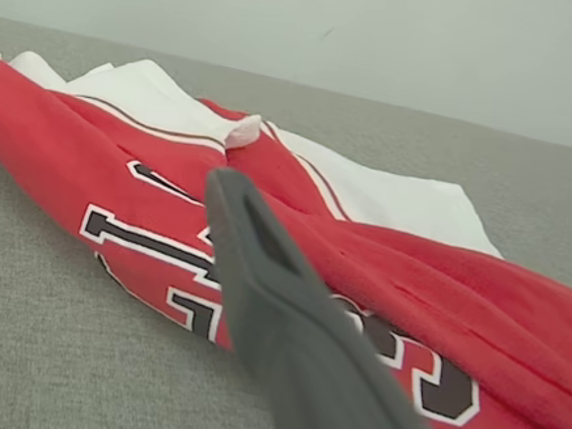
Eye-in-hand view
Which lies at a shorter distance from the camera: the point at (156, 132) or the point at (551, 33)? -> The point at (156, 132).
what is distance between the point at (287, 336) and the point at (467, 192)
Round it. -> 40 centimetres.
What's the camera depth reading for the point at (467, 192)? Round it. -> 47 centimetres.
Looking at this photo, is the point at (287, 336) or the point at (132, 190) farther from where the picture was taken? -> The point at (132, 190).
